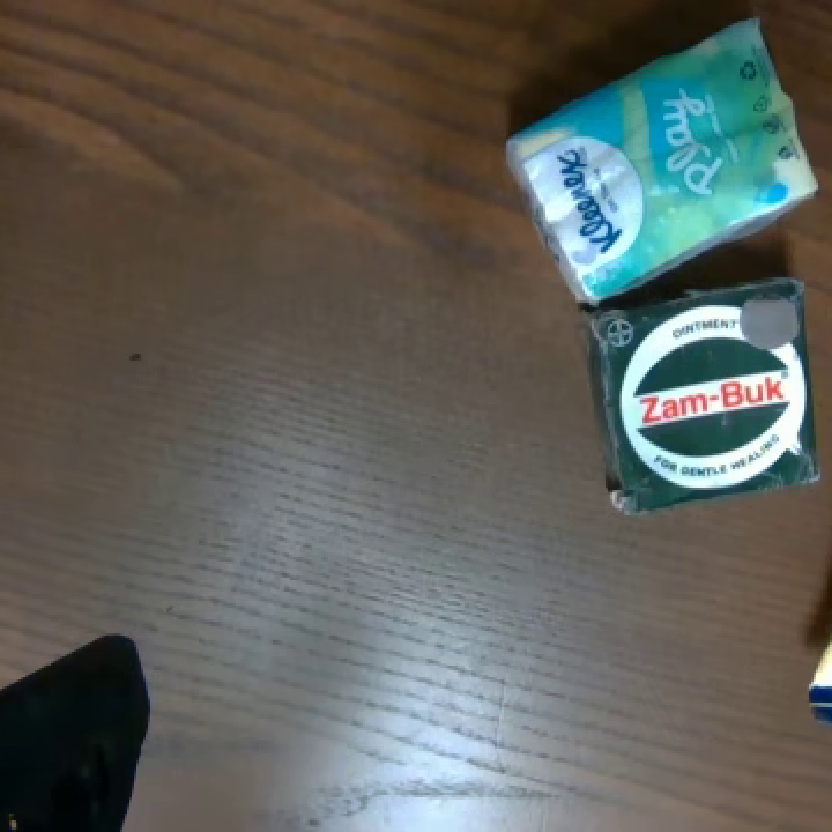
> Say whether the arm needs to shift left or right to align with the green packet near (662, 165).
right
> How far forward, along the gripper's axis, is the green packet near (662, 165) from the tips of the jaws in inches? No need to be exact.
6 inches
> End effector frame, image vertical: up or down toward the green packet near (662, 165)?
up
